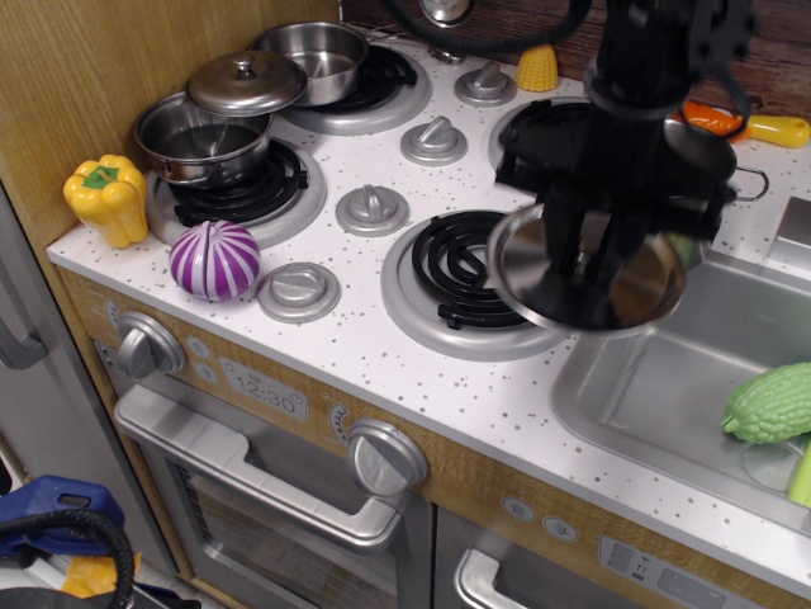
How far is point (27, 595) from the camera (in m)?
0.259
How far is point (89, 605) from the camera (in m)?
0.256
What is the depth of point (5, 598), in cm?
25.8
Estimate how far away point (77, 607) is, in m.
0.256
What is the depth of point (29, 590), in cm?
26.0
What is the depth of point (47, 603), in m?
0.257
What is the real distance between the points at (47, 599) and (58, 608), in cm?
0.6
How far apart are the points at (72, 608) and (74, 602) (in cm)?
0.2
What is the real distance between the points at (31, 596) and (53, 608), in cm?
1.0
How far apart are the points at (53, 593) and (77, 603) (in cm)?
1.0
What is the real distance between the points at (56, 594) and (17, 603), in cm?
1.3
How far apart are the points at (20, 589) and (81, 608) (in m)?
0.024
